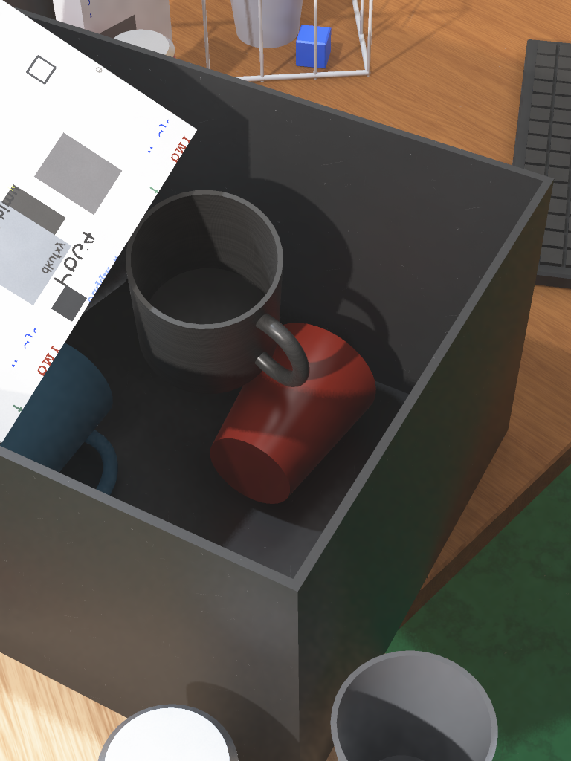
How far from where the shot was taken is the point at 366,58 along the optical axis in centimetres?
115.9

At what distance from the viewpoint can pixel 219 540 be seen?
82.2cm

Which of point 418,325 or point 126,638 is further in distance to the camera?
point 418,325

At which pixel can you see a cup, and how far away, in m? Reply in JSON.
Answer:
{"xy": [292, 418], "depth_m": 0.796}

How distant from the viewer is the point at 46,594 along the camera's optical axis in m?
0.68

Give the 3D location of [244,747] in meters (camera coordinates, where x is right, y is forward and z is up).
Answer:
(-0.022, 0.689, -0.195)

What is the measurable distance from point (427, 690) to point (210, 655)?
0.12 m

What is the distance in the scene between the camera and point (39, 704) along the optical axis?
0.75 meters

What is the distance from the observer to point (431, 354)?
2.819 ft

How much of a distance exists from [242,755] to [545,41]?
2.388 feet

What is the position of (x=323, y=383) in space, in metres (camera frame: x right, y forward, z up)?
(0.023, 0.812, -0.002)

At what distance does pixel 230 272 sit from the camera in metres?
0.84

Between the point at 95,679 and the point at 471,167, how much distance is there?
357 millimetres

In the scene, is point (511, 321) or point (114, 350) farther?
point (114, 350)

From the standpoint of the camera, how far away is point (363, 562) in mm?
634

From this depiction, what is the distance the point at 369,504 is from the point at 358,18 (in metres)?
0.71

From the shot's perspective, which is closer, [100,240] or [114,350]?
[100,240]

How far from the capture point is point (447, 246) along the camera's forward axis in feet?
2.57
